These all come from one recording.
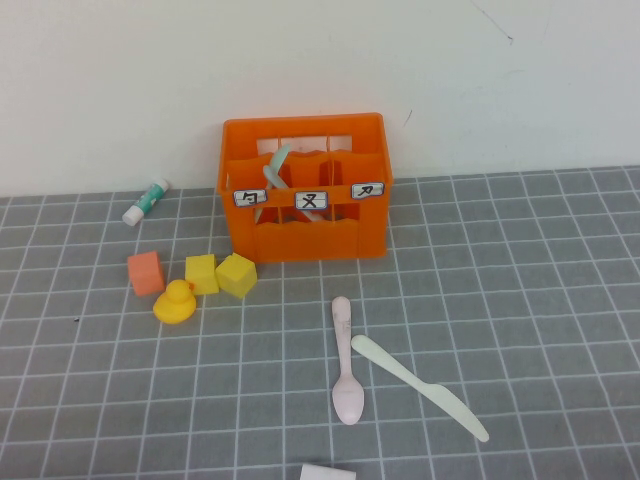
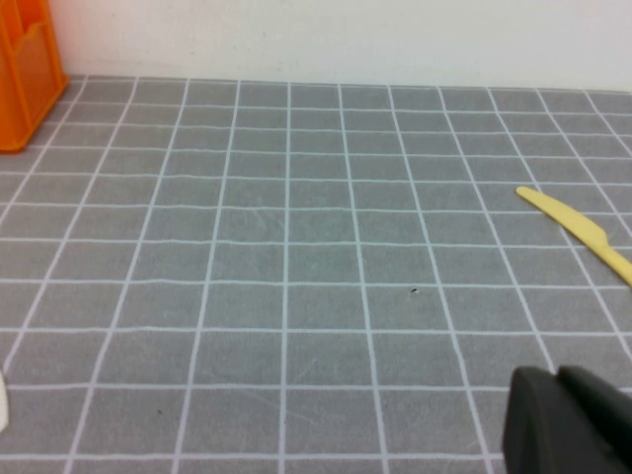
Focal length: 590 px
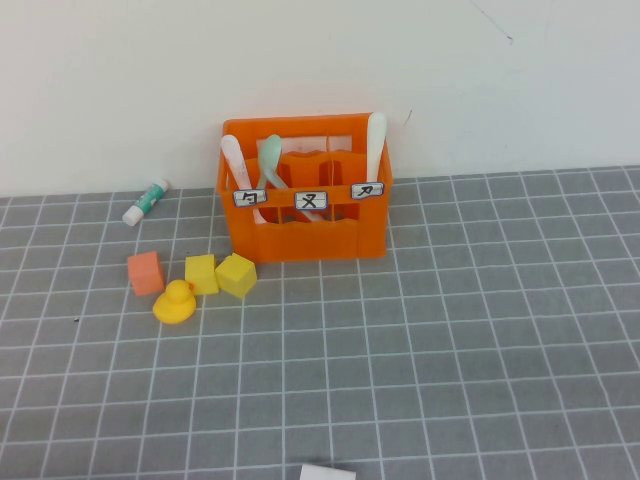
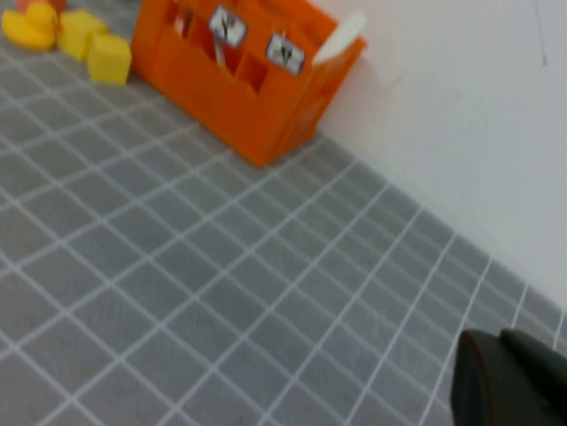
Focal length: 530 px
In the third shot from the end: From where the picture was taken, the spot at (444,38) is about 556 mm away.
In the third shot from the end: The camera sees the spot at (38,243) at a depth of 390 mm.
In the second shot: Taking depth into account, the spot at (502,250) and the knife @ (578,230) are 62 mm apart.
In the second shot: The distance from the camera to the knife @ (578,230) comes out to 417 mm.
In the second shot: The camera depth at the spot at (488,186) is 456 mm.
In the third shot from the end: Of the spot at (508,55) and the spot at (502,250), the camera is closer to the spot at (502,250).
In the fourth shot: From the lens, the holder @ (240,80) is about 519 mm away.
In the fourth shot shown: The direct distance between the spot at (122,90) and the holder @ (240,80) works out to 128 mm.
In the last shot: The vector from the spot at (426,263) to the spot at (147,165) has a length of 300 mm.
